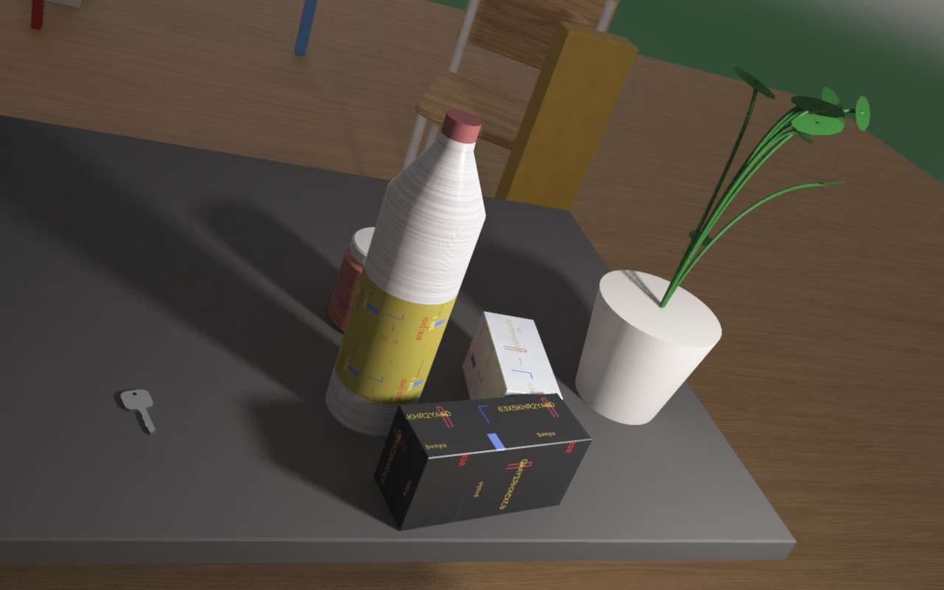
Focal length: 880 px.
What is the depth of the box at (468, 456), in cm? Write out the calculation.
True span ≈ 19.4 cm
Endpoints: (374, 472), (590, 437)
Apparent span = √((590 − 374)² + (472 − 437)²) = 219 px
Distance from the camera = focal length × true span ÷ apparent span = 880 × 19.4 ÷ 219 = 78.0 cm
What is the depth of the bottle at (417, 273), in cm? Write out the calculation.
True span ≈ 8.4 cm
Endpoints: (367, 257), (459, 287)
Apparent span = √((459 − 367)² + (287 − 257)²) = 97 px
Distance from the camera = focal length × true span ÷ apparent span = 880 × 8.4 ÷ 97 = 76.2 cm
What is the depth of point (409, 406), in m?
0.749
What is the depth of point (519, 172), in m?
2.091
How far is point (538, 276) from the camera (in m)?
1.209
